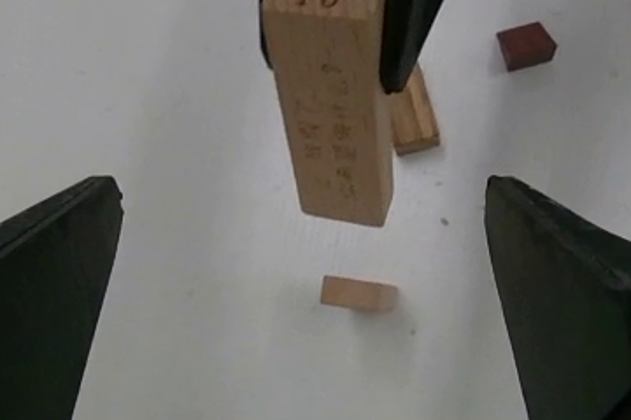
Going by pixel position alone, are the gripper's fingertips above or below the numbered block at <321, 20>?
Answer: below
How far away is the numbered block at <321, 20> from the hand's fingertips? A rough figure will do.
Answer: ~4 centimetres
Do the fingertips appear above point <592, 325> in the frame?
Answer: yes
